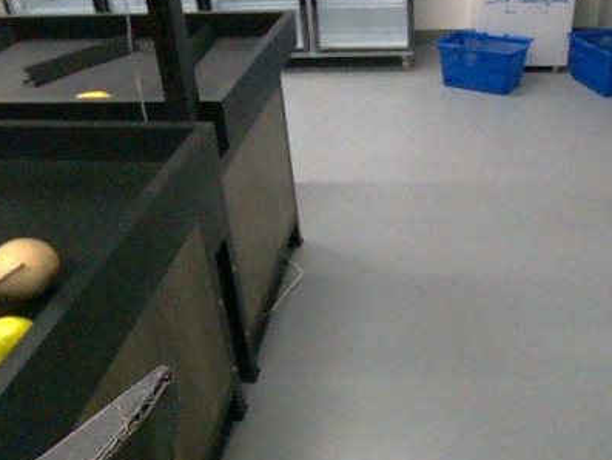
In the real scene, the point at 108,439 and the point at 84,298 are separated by 67 cm, point to point.
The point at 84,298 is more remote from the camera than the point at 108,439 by 63 cm.
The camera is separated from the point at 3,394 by 57 cm.
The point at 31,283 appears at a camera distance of 81 cm.
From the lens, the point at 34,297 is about 82 cm away.
